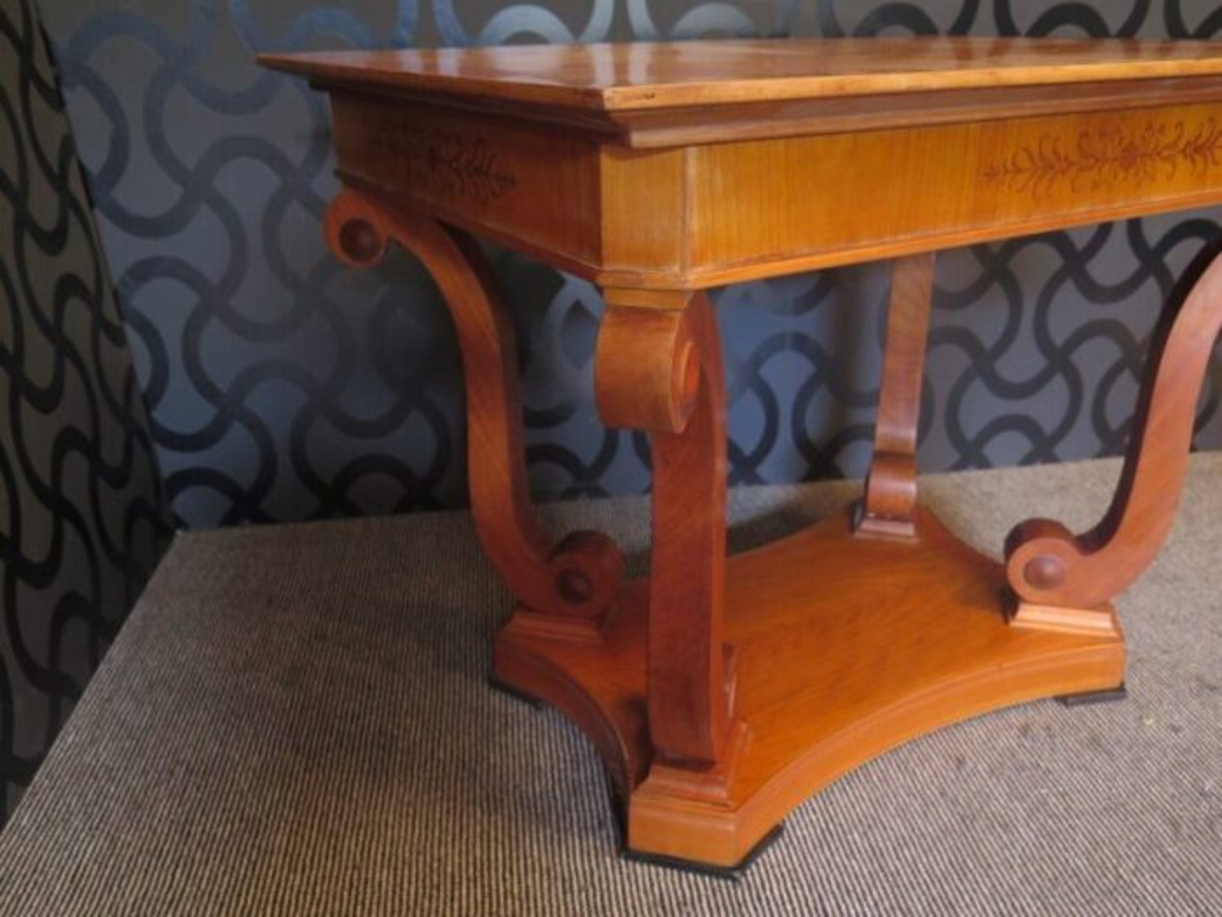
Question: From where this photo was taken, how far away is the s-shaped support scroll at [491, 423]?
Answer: Around 1.76 m.

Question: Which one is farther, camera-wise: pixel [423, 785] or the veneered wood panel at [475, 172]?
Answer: I think pixel [423, 785].

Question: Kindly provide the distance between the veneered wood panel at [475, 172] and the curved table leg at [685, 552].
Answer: Somewhere around 0.40 m.

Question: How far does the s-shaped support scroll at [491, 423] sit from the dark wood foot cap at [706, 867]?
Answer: Best guess: 0.52 m.

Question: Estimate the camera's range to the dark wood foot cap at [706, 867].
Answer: Maybe 1.60 m.

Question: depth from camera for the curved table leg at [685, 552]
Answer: Around 1.50 m.

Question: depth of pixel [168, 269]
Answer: 2.18 m.

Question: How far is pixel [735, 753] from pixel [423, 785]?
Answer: Around 0.35 m, point to point.

